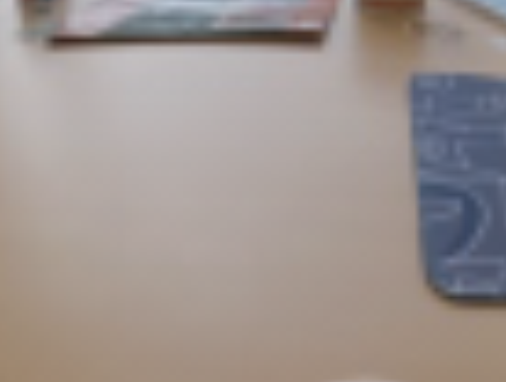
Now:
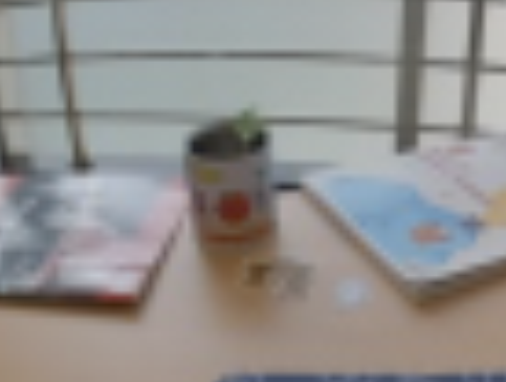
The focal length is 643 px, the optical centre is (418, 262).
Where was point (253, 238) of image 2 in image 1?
[412, 5]
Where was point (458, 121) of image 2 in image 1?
out of view
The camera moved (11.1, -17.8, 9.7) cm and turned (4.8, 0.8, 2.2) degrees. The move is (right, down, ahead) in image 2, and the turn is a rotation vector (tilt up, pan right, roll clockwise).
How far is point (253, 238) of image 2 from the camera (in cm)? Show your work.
In image 1: (412, 5)
Lens distortion: too large to triangulate
Depth ~ 52.0 cm
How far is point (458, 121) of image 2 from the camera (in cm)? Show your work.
In image 1: out of view, so can't triangulate
Depth ~ 192.6 cm
